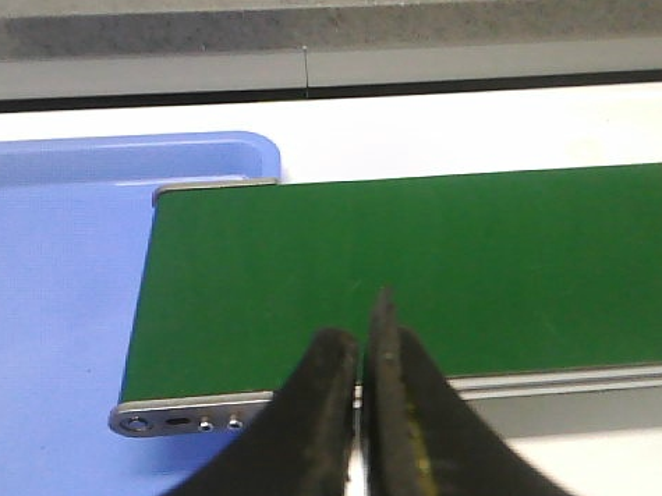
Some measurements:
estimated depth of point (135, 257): 495 millimeters
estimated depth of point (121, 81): 600 millimeters
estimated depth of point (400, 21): 560 millimeters
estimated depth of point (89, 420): 414 millimeters
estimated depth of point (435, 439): 79 millimeters
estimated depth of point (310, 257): 406 millimeters
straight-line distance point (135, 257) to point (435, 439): 443 millimeters
